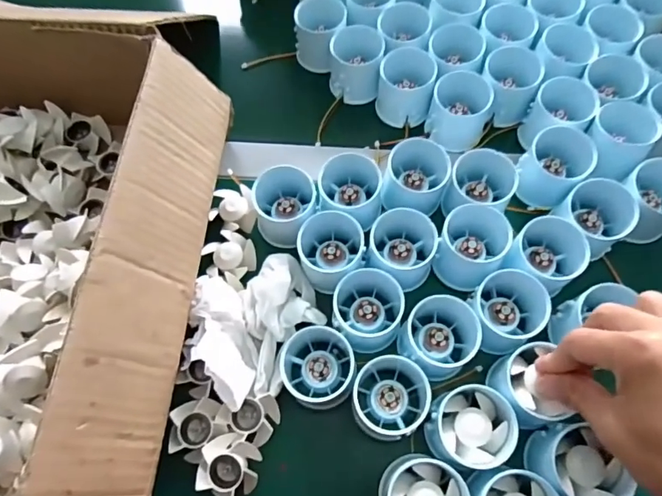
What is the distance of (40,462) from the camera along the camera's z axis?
0.251 meters

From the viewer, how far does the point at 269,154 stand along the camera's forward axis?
1.541 feet

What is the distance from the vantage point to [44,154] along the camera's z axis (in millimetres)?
420

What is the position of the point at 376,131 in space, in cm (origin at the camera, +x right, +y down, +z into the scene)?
(5.0, -13.0, 53.4)

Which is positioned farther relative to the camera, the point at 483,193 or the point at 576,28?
the point at 576,28

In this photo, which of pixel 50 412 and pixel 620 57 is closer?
pixel 50 412

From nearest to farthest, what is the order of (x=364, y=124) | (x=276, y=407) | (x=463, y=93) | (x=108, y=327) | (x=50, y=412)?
1. (x=50, y=412)
2. (x=108, y=327)
3. (x=276, y=407)
4. (x=463, y=93)
5. (x=364, y=124)

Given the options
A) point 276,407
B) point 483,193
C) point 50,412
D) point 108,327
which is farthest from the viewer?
point 483,193

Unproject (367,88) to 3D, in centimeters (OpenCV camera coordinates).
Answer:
(3.6, -15.8, 47.7)

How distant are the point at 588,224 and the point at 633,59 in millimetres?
169

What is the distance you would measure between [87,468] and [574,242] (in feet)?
1.191

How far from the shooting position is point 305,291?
0.394 m

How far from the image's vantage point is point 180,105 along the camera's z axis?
0.371 metres

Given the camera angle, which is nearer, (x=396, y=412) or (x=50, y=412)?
(x=50, y=412)

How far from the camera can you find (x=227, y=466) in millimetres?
344

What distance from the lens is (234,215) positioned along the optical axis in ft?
1.379

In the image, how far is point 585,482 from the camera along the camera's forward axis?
0.309 m

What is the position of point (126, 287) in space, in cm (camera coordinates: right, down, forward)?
(-12.7, 2.4, 30.0)

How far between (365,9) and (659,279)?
385mm

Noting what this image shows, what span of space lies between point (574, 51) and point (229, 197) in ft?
1.183

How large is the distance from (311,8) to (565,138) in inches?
10.77

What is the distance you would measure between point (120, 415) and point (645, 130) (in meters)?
0.473

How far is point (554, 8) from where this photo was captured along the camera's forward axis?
495 millimetres
